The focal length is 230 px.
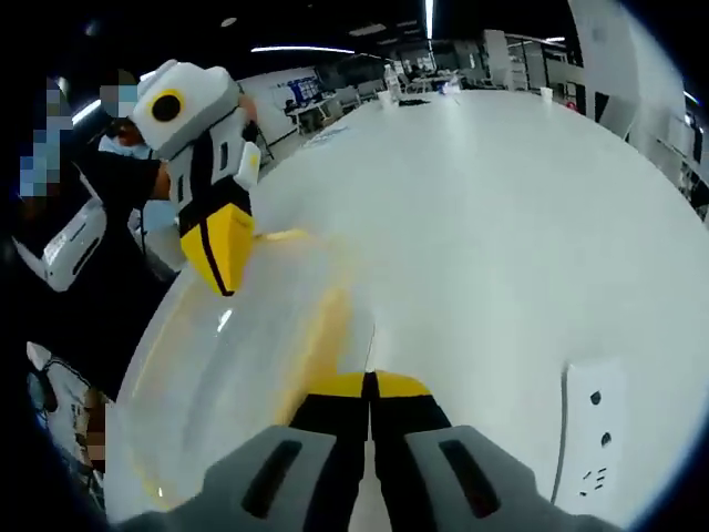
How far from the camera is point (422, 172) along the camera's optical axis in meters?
0.341

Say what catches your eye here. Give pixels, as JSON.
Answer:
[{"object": "power strip", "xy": [589, 443]}]

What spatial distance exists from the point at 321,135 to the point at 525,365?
36.04 inches

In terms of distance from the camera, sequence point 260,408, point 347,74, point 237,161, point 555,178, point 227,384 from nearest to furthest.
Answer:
1. point 237,161
2. point 260,408
3. point 227,384
4. point 555,178
5. point 347,74

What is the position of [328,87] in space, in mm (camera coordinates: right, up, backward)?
(-1079, 5107, -4971)

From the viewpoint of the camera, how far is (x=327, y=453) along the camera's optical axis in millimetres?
47

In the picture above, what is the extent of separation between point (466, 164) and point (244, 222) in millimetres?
342

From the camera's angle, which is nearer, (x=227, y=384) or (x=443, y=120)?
(x=227, y=384)

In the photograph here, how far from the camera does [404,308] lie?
0.186 m

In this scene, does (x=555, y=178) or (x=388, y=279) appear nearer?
(x=388, y=279)

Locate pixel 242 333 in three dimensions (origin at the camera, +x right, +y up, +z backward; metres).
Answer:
(-0.131, -0.065, -0.214)

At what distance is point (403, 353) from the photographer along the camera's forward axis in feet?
0.525

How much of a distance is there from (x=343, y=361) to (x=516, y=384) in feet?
0.419

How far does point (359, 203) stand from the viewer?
321 mm

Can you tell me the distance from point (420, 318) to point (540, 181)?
27.9cm

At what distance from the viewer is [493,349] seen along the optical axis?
0.140 m

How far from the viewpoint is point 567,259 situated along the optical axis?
6.40 inches

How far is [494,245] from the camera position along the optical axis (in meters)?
0.202
